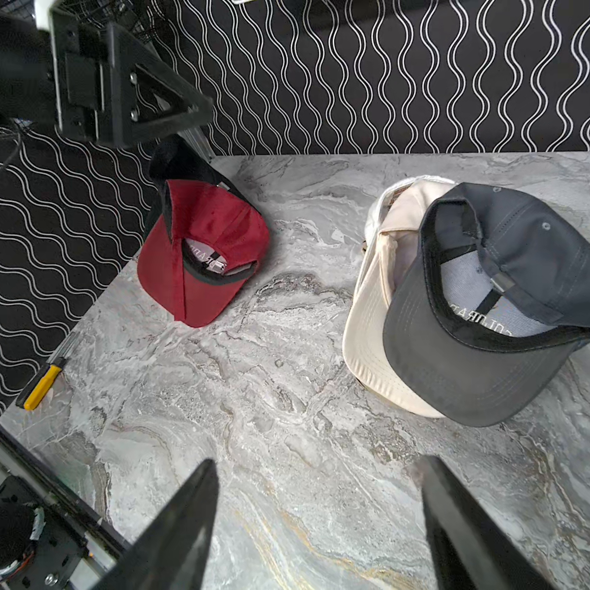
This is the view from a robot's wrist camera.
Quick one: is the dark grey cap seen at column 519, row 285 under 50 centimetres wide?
yes

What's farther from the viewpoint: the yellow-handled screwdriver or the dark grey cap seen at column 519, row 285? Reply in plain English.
Checking the yellow-handled screwdriver against the dark grey cap seen at column 519, row 285, the farther from the camera turns out to be the yellow-handled screwdriver.

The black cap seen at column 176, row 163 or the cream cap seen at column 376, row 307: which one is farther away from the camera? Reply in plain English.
Out of the black cap seen at column 176, row 163 and the cream cap seen at column 376, row 307, the one further from the camera is the black cap.

